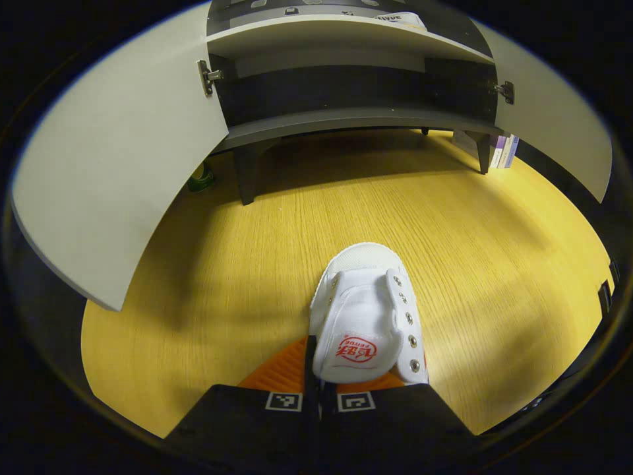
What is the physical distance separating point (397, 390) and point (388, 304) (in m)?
0.07

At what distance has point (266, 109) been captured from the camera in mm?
374

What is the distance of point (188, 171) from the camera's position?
5.39 inches

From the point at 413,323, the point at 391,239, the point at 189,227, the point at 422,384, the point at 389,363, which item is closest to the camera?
the point at 422,384

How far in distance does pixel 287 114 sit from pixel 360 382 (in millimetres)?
348

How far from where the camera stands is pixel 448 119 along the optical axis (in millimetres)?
215

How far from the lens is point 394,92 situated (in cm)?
36.8

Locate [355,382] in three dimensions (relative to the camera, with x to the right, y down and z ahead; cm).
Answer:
(1.9, 8.1, 7.9)

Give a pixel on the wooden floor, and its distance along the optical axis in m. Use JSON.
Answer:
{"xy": [293, 223], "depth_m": 0.271}

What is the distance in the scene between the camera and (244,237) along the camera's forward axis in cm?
26.3

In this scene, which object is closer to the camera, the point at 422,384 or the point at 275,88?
the point at 422,384

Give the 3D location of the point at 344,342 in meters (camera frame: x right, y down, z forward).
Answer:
(0.016, 0.068, 0.107)

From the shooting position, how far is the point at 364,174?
0.34m

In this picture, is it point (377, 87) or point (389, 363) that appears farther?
point (377, 87)

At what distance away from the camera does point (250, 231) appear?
0.27 meters

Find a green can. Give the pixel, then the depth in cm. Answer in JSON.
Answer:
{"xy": [202, 179], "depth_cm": 35.6}

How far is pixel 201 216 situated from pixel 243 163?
0.13m

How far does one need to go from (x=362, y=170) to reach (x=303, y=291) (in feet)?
0.84

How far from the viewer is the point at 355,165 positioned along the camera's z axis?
35.9 centimetres
